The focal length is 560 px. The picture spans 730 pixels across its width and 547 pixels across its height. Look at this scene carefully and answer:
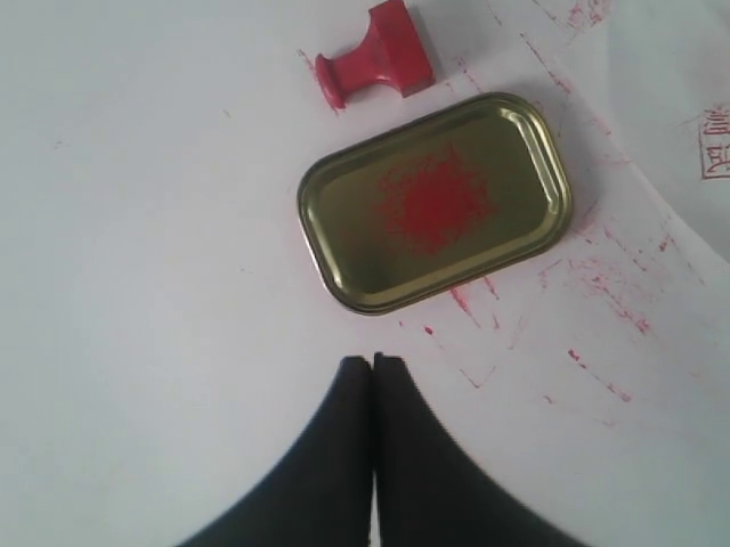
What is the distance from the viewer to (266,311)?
0.961 ft

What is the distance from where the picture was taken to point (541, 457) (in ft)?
0.963

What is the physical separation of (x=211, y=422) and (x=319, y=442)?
0.230 meters

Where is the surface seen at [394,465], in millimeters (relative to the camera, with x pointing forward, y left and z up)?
(77, -4, -30)

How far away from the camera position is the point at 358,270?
292 millimetres

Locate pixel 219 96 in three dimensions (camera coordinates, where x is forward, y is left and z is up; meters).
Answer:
(0.295, 0.076, 0.080)

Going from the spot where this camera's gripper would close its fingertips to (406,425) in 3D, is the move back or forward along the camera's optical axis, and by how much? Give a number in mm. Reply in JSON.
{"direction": "back", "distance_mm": 33}

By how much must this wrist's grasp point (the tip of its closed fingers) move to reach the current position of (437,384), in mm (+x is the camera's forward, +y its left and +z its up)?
(174, -37, -40)

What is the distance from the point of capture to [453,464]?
7.7 cm

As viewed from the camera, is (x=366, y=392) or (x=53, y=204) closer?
(x=366, y=392)

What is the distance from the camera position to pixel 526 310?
0.968ft

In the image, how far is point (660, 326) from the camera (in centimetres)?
29.5

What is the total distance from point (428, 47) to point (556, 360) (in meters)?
0.177

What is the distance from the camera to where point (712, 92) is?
295 millimetres

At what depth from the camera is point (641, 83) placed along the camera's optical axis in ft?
0.966

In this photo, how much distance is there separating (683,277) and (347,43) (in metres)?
0.214

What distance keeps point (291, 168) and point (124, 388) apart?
0.143 metres

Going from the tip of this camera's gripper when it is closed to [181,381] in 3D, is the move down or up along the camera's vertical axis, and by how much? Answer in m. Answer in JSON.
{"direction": "down", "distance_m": 0.037}

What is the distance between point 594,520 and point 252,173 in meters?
0.253

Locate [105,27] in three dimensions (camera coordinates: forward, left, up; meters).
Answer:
(0.296, 0.135, 0.115)

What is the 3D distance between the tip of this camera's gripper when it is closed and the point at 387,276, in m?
0.174

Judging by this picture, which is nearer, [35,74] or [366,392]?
[366,392]

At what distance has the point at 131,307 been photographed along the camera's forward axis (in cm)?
29.3

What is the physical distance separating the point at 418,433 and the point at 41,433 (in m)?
0.279
